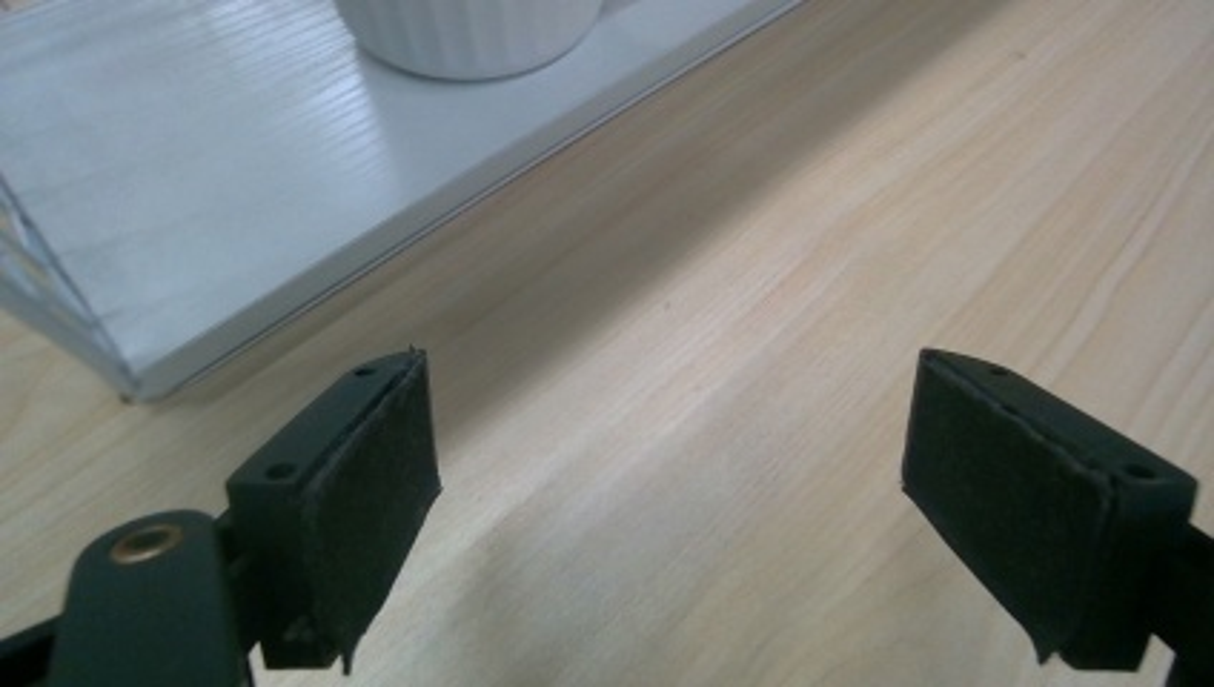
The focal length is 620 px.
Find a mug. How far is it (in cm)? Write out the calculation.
Pixel: (465, 30)
Opposite edges: (356, 41), (579, 41)
Size in pixels = 579 - 356 = 223 px
True size ≈ 6.3 cm
Distance from the camera = focal length · true size / size in pixels = 620 · 6.3 / 223 = 17.5 cm
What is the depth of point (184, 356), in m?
0.14
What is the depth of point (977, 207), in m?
0.18
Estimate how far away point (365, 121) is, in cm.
17.1
